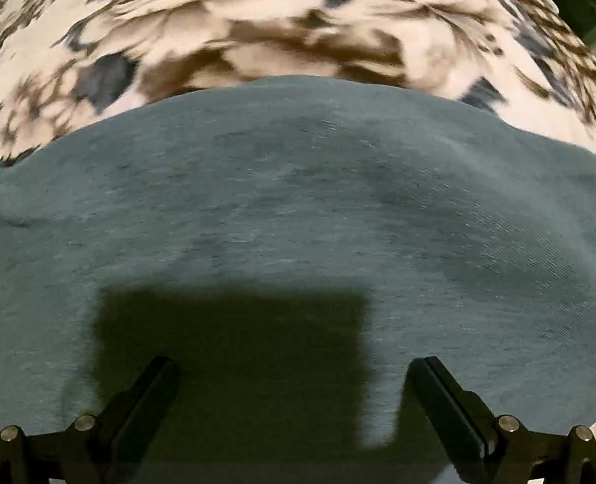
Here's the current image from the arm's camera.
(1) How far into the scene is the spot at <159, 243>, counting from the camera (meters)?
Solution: 0.108
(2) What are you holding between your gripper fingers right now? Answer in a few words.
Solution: Nothing clearly held
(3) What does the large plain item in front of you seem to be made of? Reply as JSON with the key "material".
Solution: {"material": "fabric"}
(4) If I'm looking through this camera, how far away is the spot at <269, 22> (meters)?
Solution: 0.136
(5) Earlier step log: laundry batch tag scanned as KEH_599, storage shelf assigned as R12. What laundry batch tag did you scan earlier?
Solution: The laundry batch tag I scanned was KEH_599.
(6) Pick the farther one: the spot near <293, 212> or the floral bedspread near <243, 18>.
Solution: floral bedspread
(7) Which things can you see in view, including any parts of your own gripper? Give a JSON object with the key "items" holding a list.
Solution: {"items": ["blue-green cloth", "floral-patterned fabric", "black gripper fingers"]}
